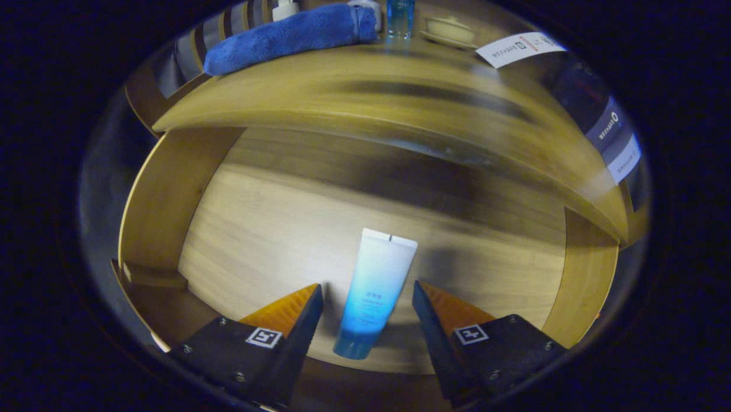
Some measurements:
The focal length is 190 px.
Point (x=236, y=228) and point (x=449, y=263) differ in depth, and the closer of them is point (x=449, y=263).
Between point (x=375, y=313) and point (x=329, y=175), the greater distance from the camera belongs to point (x=329, y=175).
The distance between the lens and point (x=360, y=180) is 18.1 cm.
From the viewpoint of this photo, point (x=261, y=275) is 16.3 cm away.
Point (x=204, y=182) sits 19.1 cm from the camera.
